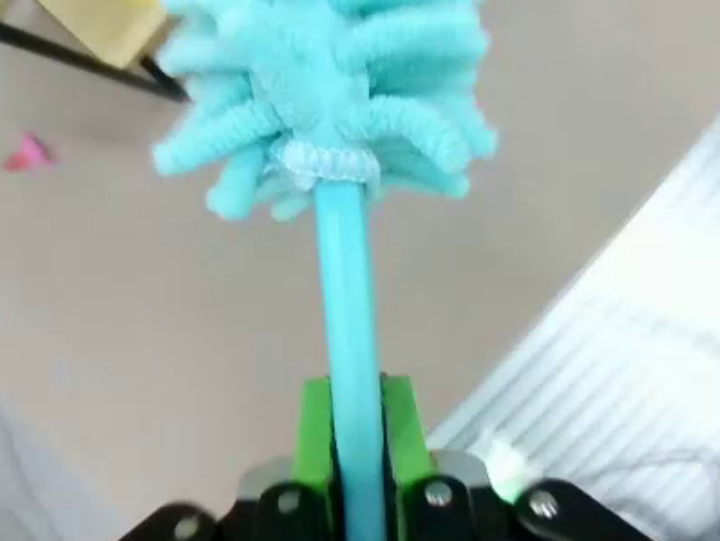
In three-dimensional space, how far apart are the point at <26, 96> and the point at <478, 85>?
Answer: around 46.4 cm
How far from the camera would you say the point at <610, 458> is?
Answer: around 77.6 cm
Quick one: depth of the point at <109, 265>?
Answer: around 63.3 cm
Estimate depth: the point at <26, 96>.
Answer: around 61.3 cm
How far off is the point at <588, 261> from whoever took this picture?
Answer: around 60.8 cm
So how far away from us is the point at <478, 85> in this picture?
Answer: around 59.1 cm
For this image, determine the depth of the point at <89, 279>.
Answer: around 63.6 cm
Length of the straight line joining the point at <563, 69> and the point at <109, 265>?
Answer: around 48.7 cm
